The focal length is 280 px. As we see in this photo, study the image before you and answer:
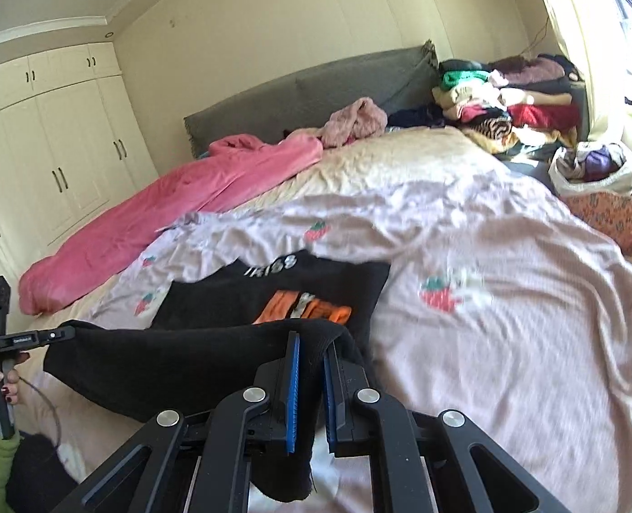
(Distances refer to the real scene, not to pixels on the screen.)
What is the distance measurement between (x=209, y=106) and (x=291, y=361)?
8.622ft

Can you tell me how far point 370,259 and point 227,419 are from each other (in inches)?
14.92

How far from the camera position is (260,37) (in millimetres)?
1798

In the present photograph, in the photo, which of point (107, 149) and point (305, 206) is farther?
point (107, 149)

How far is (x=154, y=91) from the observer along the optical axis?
84.88 inches

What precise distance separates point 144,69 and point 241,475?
3.371m

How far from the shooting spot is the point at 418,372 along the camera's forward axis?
22.6 cm

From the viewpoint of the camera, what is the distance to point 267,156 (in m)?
1.158

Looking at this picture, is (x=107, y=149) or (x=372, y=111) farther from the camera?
(x=107, y=149)

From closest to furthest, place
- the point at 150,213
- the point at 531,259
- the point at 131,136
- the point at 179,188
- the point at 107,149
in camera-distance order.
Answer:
the point at 531,259, the point at 150,213, the point at 179,188, the point at 107,149, the point at 131,136

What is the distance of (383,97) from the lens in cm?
172.5

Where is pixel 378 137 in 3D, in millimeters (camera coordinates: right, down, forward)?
(369, -708, 1516)

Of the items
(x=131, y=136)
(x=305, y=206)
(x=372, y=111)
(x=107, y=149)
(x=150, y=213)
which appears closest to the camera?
(x=305, y=206)

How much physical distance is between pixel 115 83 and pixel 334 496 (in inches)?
139.63

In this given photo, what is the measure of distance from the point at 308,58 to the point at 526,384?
2435mm

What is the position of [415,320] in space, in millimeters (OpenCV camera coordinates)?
(112, 70, 292)

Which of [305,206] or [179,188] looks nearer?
[305,206]

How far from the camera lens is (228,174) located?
1070mm

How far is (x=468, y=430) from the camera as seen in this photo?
0.053 metres

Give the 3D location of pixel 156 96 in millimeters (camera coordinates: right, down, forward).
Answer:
(-1631, -1695, 2186)

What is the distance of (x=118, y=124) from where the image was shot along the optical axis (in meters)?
2.126

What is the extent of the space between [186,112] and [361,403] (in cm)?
292.4

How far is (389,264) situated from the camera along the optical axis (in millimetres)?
380
